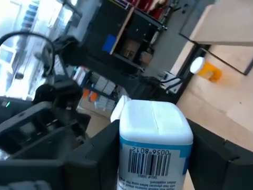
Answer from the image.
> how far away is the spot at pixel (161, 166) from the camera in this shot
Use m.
About 0.08 m
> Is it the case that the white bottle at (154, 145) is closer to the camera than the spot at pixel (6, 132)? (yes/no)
Yes
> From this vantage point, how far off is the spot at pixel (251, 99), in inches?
About 12 in
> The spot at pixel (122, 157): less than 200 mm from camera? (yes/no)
Yes
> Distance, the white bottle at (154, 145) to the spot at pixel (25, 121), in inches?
About 5 in
